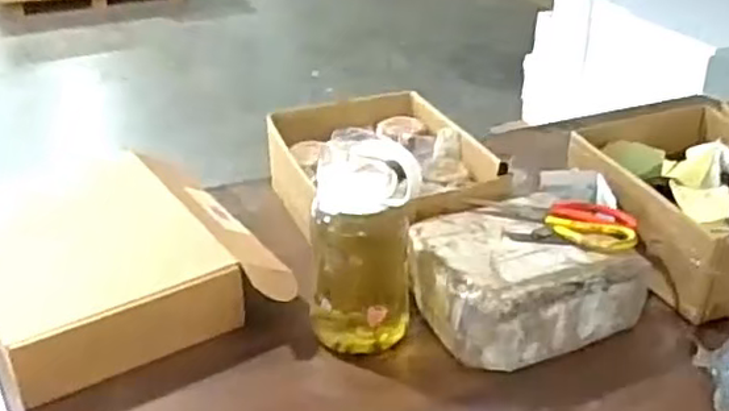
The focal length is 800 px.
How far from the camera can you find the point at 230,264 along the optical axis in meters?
0.903

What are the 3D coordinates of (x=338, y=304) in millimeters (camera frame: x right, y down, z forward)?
(-28, 109, 876)

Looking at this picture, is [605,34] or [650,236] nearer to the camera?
[650,236]

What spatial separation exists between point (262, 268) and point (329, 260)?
4.94 inches

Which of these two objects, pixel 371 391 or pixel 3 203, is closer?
pixel 371 391

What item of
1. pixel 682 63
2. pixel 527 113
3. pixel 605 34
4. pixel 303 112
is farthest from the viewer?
pixel 527 113

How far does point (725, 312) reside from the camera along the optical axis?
3.088ft

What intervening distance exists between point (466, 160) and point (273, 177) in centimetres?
30.5

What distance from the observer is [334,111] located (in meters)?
1.157

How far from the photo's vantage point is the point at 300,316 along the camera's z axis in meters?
0.917

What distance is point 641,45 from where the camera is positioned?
89.88 inches

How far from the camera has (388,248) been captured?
2.828 ft

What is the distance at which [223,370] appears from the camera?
877mm

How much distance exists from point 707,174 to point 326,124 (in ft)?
1.743

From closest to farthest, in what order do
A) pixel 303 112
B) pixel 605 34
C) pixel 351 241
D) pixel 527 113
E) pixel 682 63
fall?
pixel 351 241
pixel 303 112
pixel 682 63
pixel 605 34
pixel 527 113

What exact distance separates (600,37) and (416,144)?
1507 millimetres

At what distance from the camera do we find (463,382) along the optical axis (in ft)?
2.839

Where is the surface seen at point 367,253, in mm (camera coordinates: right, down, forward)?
(4, 52, 862)

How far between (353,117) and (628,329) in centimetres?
51.0

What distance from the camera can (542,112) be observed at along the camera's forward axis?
2744 millimetres

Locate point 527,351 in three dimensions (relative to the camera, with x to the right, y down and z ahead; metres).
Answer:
(0.176, 0.157, 0.857)

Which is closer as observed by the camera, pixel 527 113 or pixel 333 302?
pixel 333 302

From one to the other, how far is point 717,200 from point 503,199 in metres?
0.258
